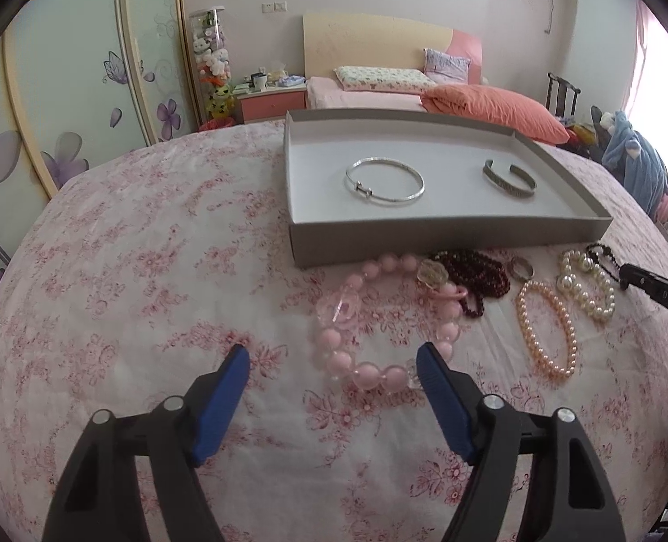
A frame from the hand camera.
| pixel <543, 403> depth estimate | 11 centimeters. |
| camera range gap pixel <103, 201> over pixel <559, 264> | 6 centimeters. |
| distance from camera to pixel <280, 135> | 31 centimeters. |
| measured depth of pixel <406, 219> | 15 centimeters. |
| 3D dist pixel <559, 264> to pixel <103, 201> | 48 centimeters. |
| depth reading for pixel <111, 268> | 17 centimeters. |
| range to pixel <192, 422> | 6 centimeters. |
